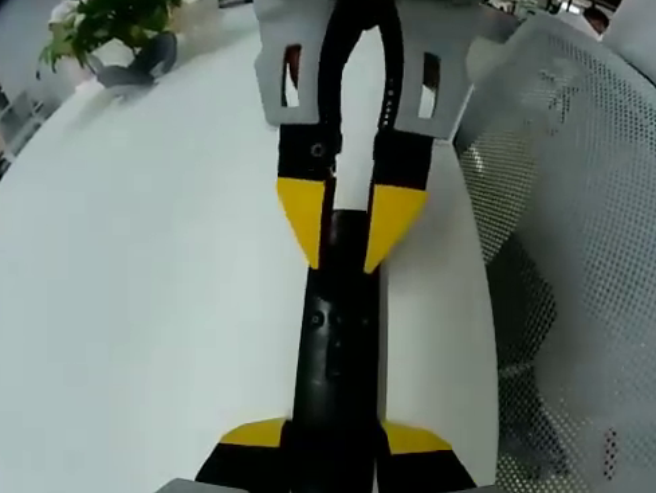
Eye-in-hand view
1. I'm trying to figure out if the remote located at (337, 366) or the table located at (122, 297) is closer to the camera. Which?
the remote
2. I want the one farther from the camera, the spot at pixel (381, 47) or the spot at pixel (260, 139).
the spot at pixel (381, 47)
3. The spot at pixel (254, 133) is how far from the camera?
around 24.7 cm
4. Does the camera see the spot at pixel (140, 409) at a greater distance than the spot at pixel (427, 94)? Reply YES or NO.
NO
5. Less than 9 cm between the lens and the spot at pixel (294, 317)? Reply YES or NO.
NO
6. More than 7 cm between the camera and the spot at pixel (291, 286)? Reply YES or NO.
YES
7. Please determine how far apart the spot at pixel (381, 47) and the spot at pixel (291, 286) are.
around 43.0 cm
